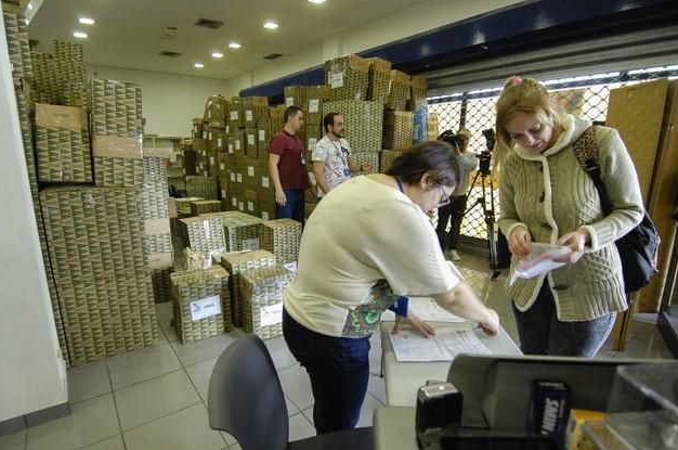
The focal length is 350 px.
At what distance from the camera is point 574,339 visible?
3.68ft

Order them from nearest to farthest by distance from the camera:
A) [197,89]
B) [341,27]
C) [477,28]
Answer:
[477,28], [341,27], [197,89]

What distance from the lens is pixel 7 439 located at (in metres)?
1.56

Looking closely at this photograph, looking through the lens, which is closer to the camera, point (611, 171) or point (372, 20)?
point (611, 171)

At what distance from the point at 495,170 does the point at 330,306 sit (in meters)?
0.84

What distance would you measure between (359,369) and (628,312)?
2175mm

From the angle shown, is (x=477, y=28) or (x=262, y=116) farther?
(x=262, y=116)

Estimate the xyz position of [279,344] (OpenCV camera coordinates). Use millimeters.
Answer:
(-399, 804, 2378)

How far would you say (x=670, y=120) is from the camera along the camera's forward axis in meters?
2.07

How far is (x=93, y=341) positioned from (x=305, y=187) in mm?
2349

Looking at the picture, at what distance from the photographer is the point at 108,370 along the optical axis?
2.05 meters

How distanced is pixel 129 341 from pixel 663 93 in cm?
352

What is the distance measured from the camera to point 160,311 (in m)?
2.77

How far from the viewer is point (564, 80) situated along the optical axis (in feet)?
10.6

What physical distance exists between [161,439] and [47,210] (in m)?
1.30

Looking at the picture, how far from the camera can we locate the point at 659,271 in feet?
7.92

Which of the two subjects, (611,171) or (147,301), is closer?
(611,171)

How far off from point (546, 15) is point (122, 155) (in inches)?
131

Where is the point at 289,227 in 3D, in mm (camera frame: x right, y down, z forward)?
(-437, 19, 3123)

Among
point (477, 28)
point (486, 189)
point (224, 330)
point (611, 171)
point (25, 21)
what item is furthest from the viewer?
point (486, 189)

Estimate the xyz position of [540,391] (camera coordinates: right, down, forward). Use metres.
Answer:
(0.30, 0.25, 0.53)

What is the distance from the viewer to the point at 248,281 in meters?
2.35

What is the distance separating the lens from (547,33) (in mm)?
2972
